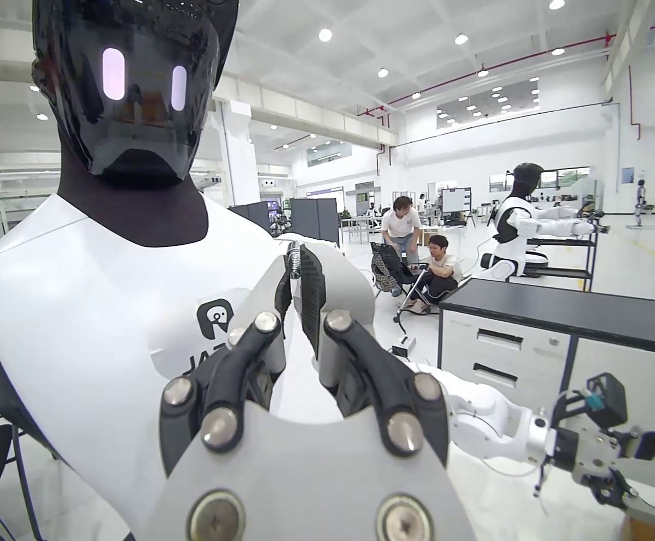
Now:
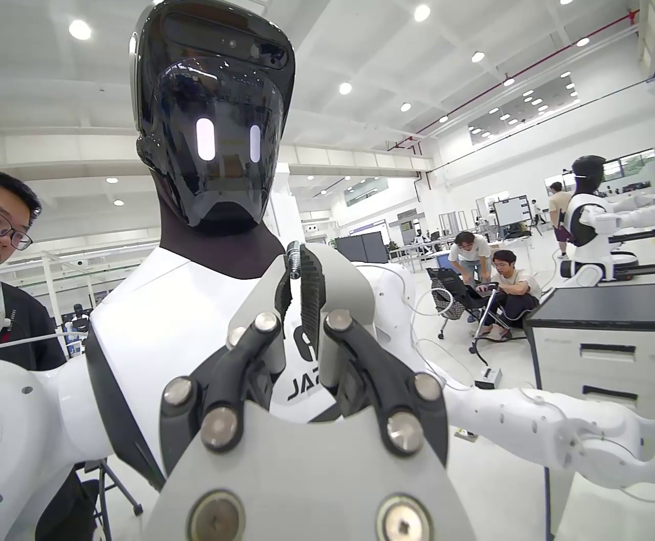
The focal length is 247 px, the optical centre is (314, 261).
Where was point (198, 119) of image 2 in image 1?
[106, 49]
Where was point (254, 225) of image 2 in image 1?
[177, 181]
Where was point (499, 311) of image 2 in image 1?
[424, 289]
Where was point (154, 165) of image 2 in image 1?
[51, 96]
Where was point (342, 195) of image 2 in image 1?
[304, 154]
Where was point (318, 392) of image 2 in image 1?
hidden
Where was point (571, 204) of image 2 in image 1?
[503, 205]
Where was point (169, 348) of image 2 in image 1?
[53, 316]
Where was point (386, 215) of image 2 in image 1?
[345, 183]
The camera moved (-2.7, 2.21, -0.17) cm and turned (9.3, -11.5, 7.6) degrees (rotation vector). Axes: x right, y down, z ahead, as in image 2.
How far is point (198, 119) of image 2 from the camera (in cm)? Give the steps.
In image 1: (106, 49)
Lens distortion: too large to triangulate
Estimated depth: about 22.6 cm
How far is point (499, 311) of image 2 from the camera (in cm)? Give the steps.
In image 1: (424, 289)
Lens distortion: too large to triangulate
Estimated depth: about 225.2 cm
